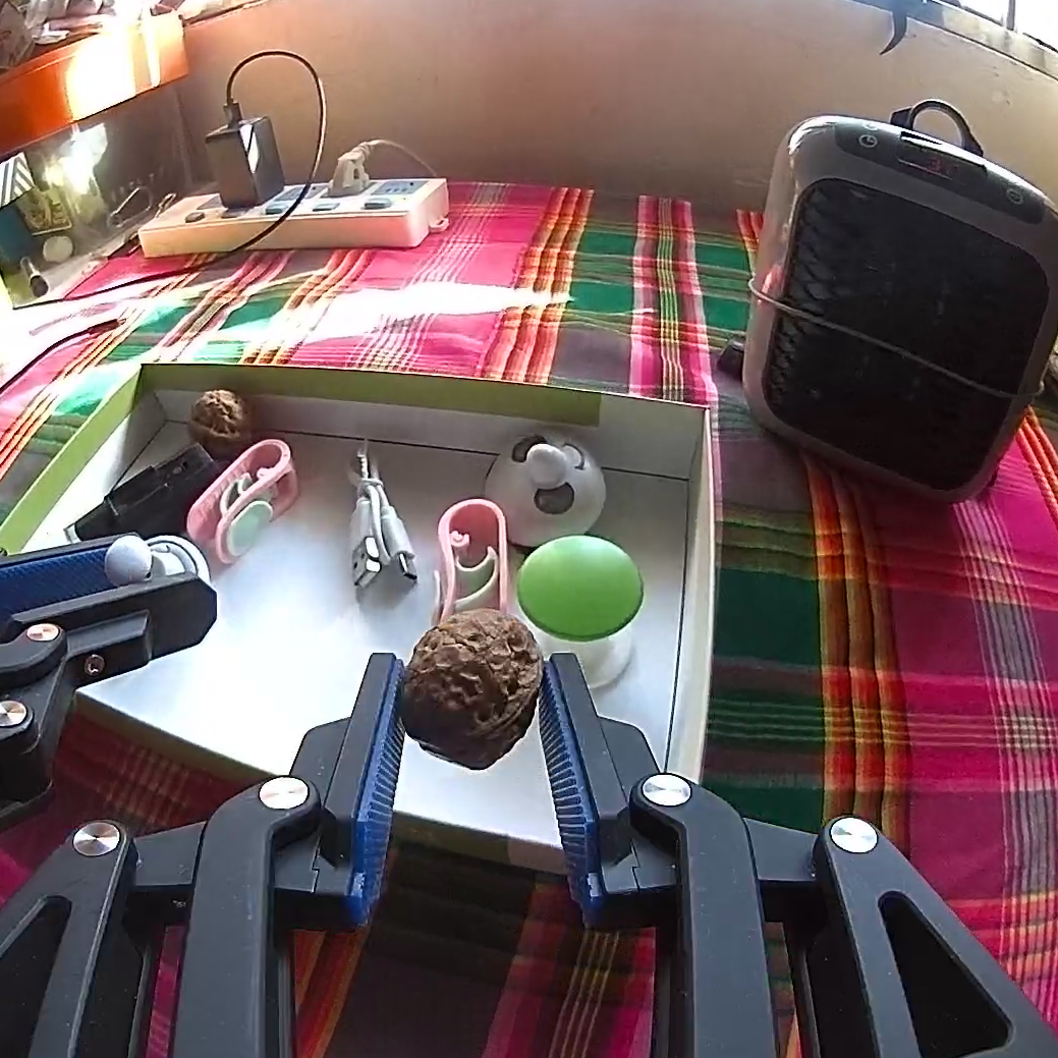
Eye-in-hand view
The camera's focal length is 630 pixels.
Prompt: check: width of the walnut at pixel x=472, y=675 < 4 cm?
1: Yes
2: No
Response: 1: Yes

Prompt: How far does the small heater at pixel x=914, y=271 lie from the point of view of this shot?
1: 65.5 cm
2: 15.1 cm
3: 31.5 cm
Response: 2: 15.1 cm

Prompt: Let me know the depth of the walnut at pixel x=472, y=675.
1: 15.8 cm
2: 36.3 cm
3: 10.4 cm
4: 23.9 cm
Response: 3: 10.4 cm

